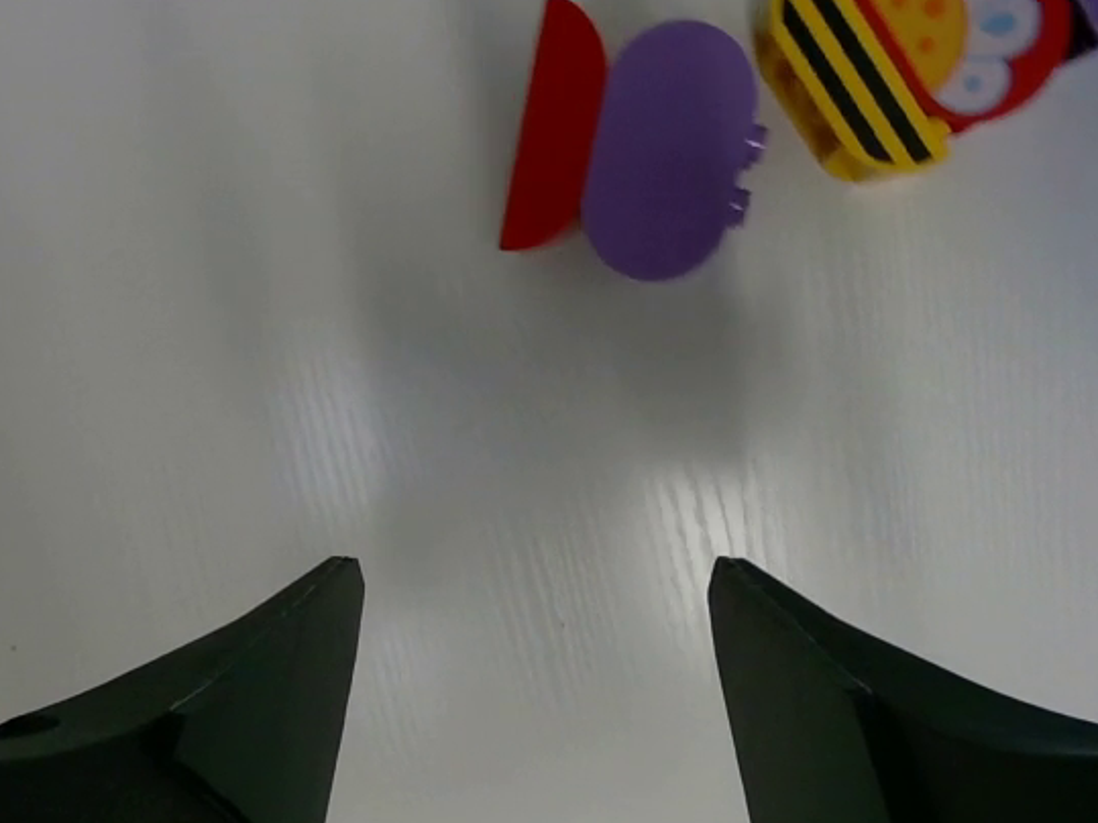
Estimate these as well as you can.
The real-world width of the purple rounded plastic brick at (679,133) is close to 0.038 metres.
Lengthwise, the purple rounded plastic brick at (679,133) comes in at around 0.062 metres.
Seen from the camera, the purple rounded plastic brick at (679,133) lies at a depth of 0.199 metres.
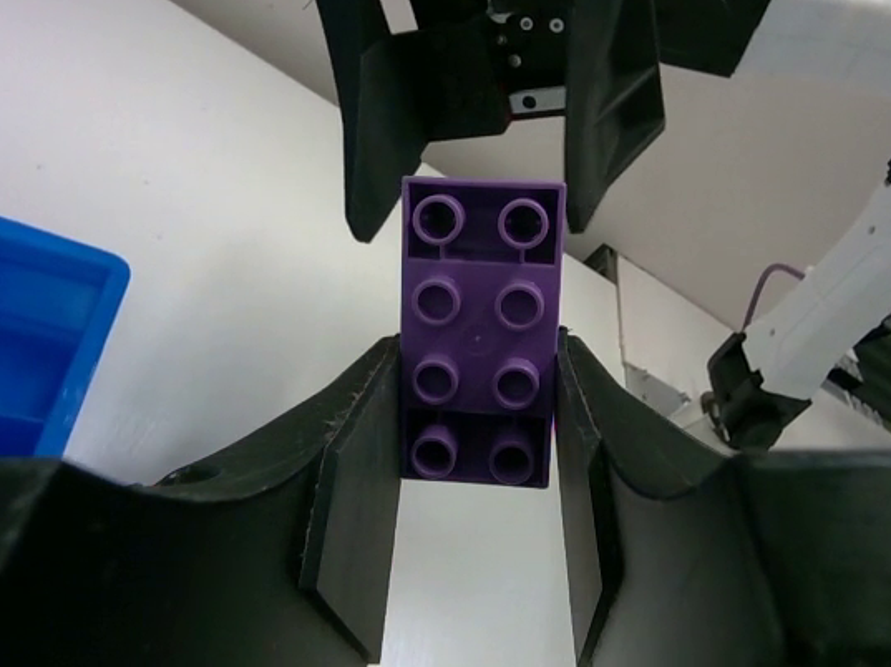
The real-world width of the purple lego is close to 0.030 metres.
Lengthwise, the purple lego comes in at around 0.059 metres.
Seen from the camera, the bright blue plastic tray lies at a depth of 0.351 metres.
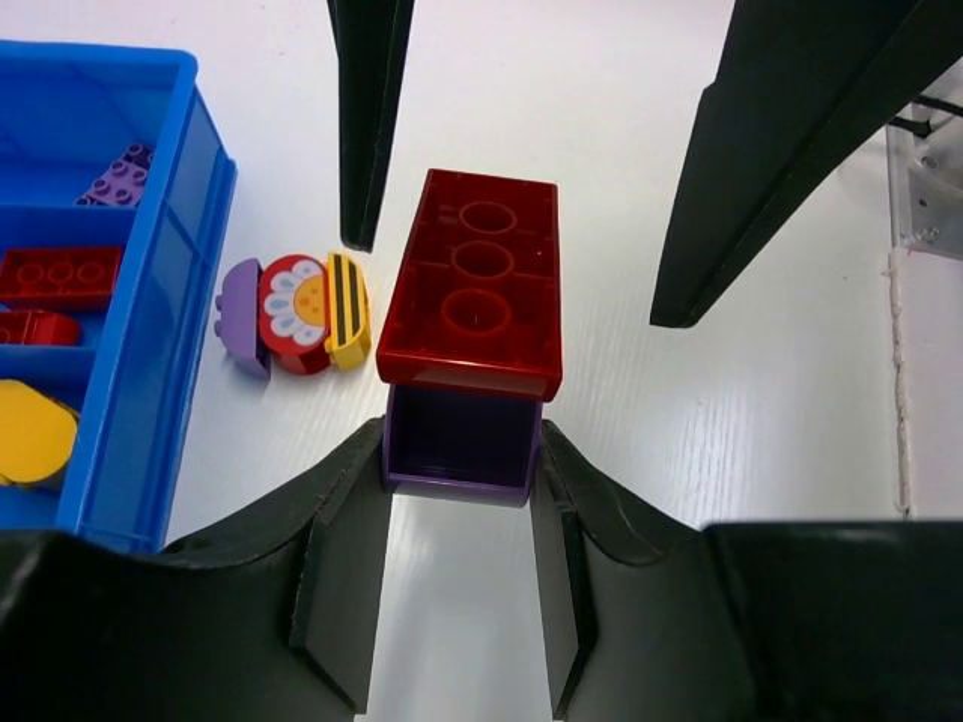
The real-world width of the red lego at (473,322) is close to 0.031 metres.
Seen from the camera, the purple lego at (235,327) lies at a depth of 0.319 metres.
